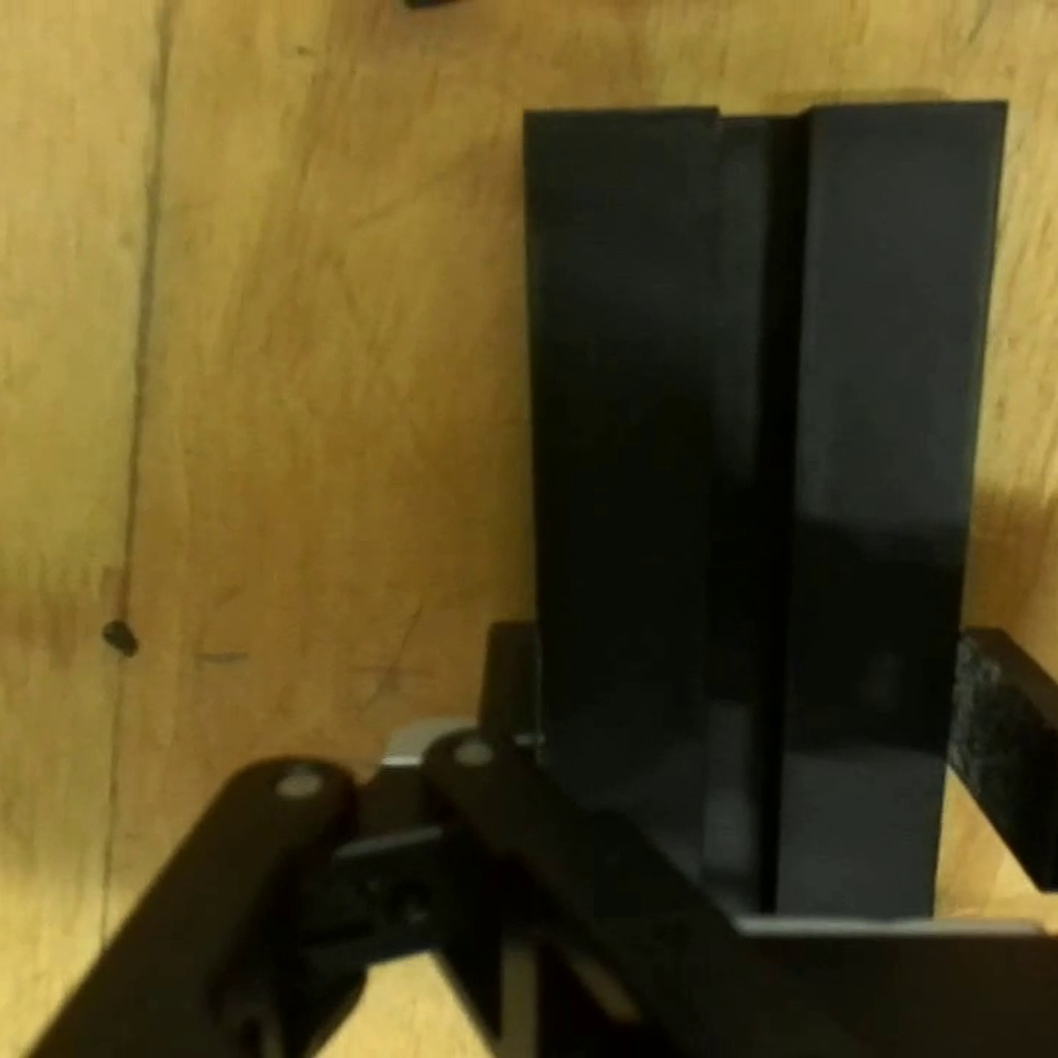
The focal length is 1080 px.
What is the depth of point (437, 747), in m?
0.12
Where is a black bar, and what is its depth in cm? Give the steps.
Location: (902, 159)
Edges: (796, 504), (969, 511)
Size in the image = √((969 − 796)² + (511 − 504)²) = 173 px
Real size ≈ 2.5 cm
Distance = focal length × real size ÷ size in the image = 1080 × 2.5 ÷ 173 = 15.6 cm
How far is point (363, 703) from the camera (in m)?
0.18
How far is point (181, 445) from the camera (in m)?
0.17
